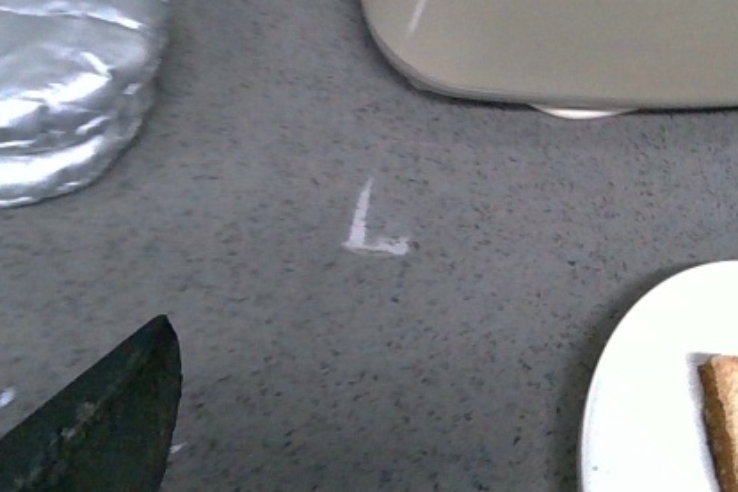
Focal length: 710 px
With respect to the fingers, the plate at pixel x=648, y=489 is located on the right.
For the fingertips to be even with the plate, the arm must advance 99 mm.
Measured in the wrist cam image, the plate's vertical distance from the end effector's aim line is 159 mm down.
